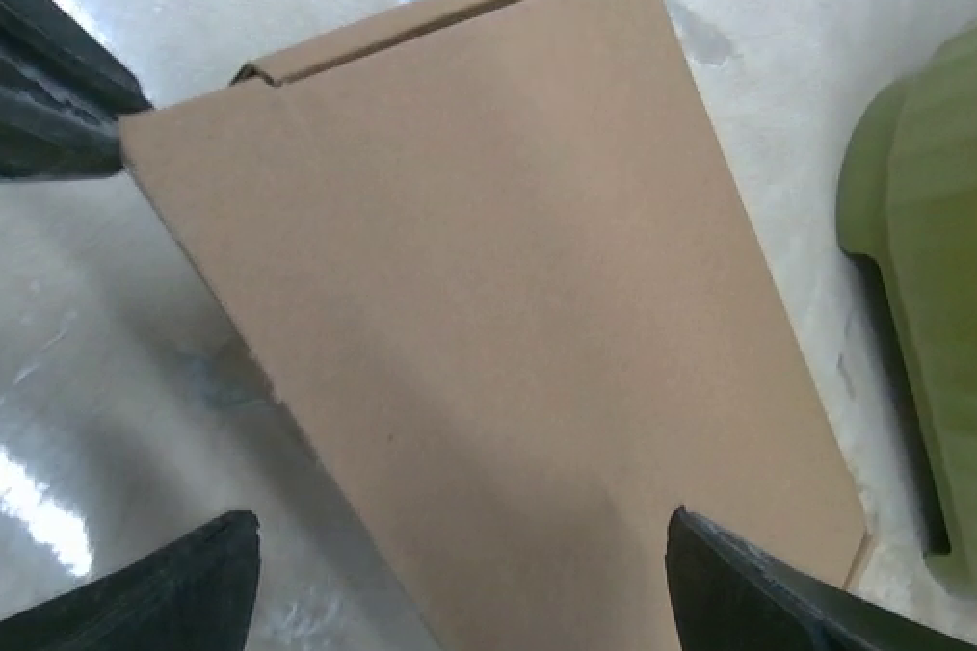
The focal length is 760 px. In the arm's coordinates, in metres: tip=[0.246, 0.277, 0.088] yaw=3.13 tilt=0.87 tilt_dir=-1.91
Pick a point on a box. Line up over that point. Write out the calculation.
Box: at (461, 216)
Spot straight below the gripper: (459, 520)
Offset right in the image ~ 0.000 m
Offset up in the image ~ 0.059 m
Image right, in the arm's axes = (cos(yaw), sin(yaw)) = (cos(3.13), sin(3.13)) = (-1.000, 0.012)
Image up, in the arm's axes = (-sin(yaw), cos(yaw)) = (-0.012, -1.000)
Move = offset right * image right + offset up * image up = 0.000 * (-1.000, 0.012) + 0.059 * (-0.012, -1.000) = (-0.001, -0.059) m
Goal = tip + move = (0.246, 0.277) + (-0.001, -0.059) = (0.245, 0.218) m
Distance to move = sqrt((-0.001)**2 + (-0.059)**2) = 0.059 m
Already lined up (within 0.02 m)? 0.059 >= 0.02, so no
